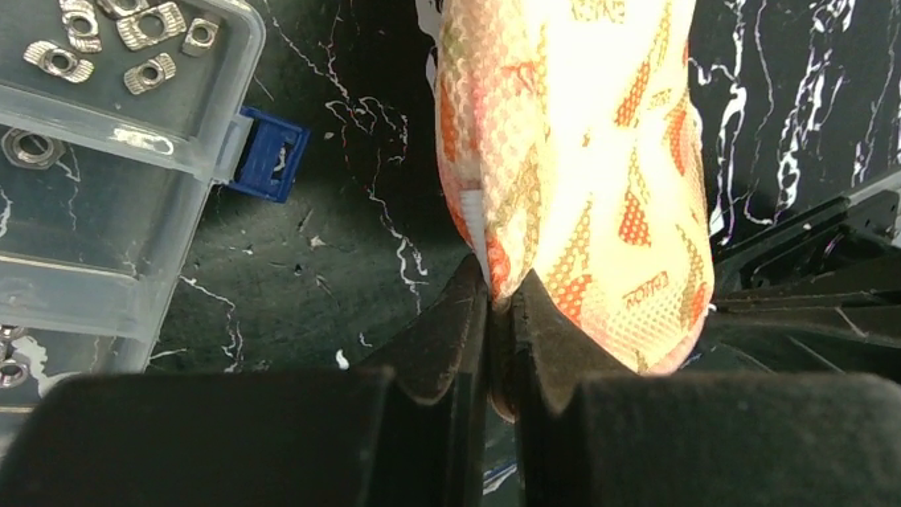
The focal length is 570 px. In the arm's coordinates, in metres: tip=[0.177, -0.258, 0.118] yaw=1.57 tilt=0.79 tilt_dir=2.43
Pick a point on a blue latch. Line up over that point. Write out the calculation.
Blue latch: pixel (271, 156)
Where the gripper would land: (362, 177)
Gap right in the picture ≈ -0.038 m
Gap up in the picture ≈ 0.019 m
Picture right, in the arm's axes = (cos(yaw), sin(yaw)) = (cos(1.57), sin(1.57)) = (0.001, 1.000)
Picture up, in the arm's axes = (-sin(yaw), cos(yaw)) = (-1.000, 0.001)
Move = gap right × picture right + gap up × picture up = -0.038 × (0.001, 1.000) + 0.019 × (-1.000, 0.001) = (-0.019, -0.038) m
New position = tip + move = (0.177, -0.258) + (-0.019, -0.038) = (0.158, -0.296) m
Distance to move = √((-0.019)² + (-0.038)²) = 0.042 m
Lined up before the move (within 0.02 m)? 0.042 ≥ 0.02, so no
